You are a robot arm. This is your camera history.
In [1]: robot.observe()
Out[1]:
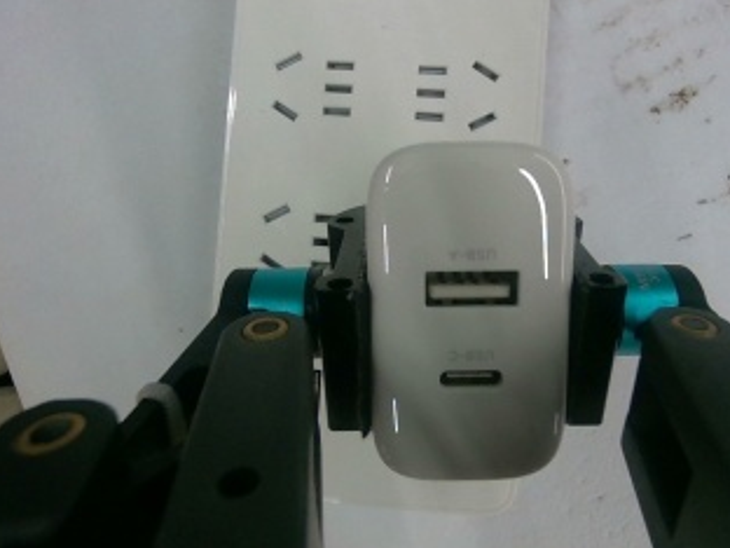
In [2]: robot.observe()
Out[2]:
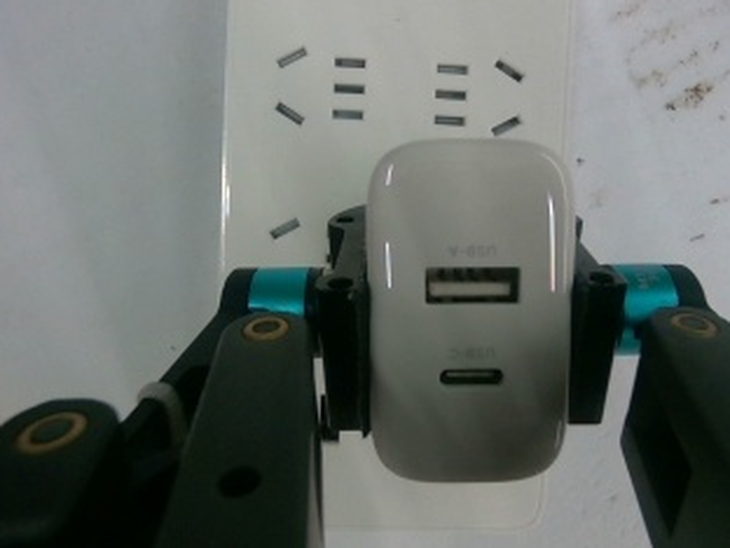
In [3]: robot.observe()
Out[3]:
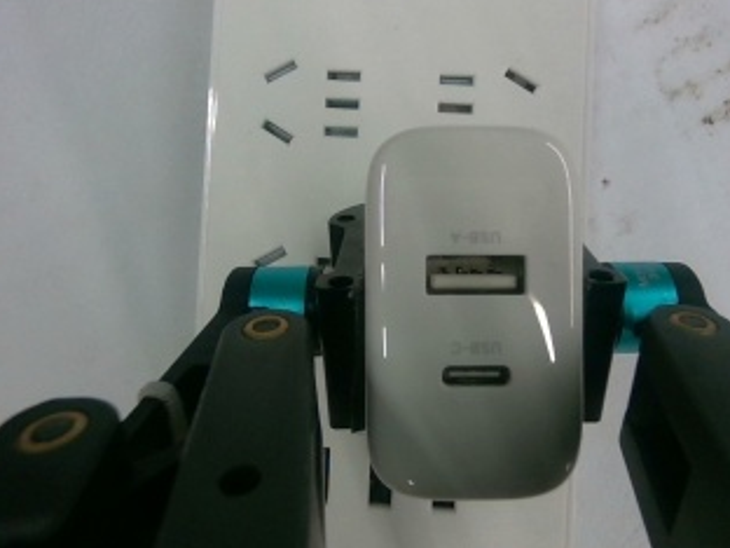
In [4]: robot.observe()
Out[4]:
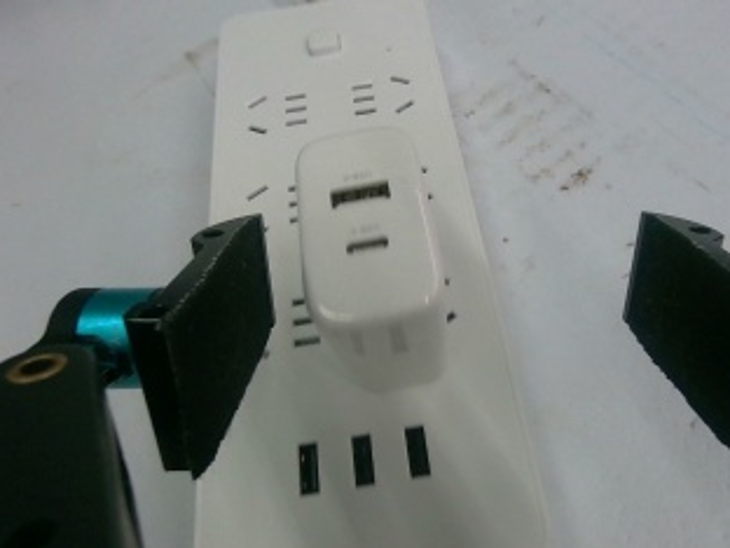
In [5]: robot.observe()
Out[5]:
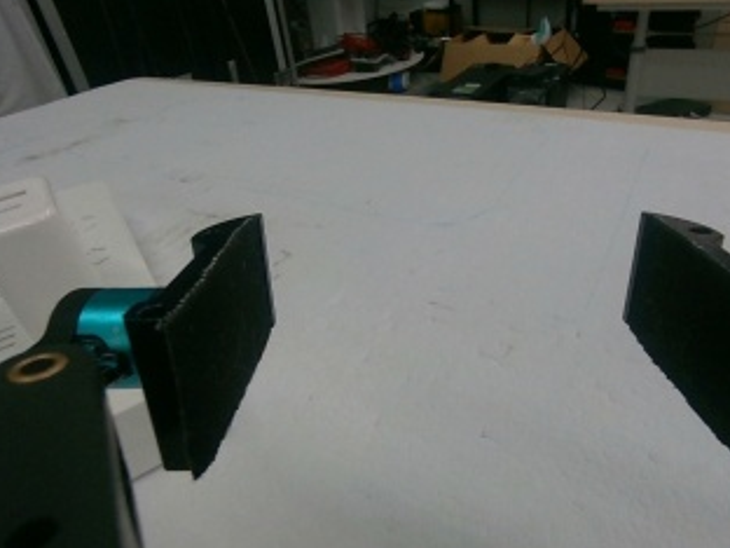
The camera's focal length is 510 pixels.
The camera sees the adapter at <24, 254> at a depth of 0.176 m.
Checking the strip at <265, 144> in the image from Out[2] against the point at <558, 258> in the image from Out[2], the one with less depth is the point at <558, 258> in the image from Out[2].
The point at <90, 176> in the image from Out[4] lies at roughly 0.226 m from the camera.
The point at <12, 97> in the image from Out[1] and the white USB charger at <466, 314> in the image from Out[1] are 0.182 m apart.
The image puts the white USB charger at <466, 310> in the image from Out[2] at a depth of 0.086 m.
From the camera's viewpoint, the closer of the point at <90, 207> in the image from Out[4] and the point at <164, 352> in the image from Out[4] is the point at <164, 352> in the image from Out[4].
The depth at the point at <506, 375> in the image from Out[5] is 0.191 m.
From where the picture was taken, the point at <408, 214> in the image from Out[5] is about 0.305 m away.
